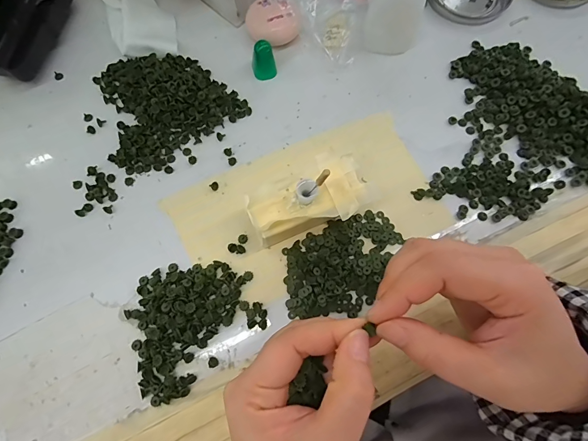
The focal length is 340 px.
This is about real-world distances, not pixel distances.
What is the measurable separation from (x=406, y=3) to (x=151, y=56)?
0.22 m

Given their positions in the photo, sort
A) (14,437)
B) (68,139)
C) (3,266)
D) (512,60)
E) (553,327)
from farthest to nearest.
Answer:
(512,60) > (68,139) > (3,266) > (14,437) > (553,327)

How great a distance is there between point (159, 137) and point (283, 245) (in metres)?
0.14

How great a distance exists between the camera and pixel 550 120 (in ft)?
0.93

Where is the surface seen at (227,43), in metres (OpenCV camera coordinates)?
(-0.062, -0.165, 0.310)

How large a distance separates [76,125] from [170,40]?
4.45 inches

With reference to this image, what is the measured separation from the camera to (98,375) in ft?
0.76

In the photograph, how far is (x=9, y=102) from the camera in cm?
28.8

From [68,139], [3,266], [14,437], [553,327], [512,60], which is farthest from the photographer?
[512,60]

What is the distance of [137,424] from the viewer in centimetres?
22.3

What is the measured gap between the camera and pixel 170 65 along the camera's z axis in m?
0.28

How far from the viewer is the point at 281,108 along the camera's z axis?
0.29m

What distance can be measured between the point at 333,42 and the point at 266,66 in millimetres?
67

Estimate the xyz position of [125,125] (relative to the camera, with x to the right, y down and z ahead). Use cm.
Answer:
(-14.3, -8.1, 28.1)

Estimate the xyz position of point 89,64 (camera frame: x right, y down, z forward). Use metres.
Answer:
(-0.185, -0.141, 0.297)

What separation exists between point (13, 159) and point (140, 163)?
0.355 ft

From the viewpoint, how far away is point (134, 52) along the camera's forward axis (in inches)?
11.53

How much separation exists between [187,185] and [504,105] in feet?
0.88

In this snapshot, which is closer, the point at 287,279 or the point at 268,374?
the point at 268,374

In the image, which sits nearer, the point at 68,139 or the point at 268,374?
the point at 268,374

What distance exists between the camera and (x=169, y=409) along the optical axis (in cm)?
22.5

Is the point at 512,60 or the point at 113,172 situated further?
the point at 512,60

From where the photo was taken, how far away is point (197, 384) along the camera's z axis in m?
0.23
